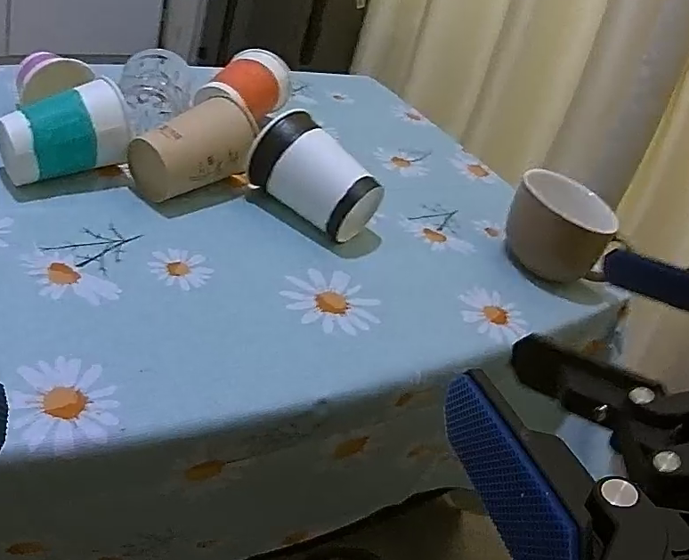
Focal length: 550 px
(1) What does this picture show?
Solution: Several disposable cups, a clear glass-like cup and a mug sit on a table with a light blue floral cloth, with a robotic gripper at the right and curtains behind.
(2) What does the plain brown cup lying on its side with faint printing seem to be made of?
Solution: It seems to be made of paper or thin card.
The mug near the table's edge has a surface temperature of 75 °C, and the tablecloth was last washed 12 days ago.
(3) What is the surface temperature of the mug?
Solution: 75 °C
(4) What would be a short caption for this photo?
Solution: Assorted cups on a daisy-patterned tablecloth
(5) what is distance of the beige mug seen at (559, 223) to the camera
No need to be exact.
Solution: 43 cm.
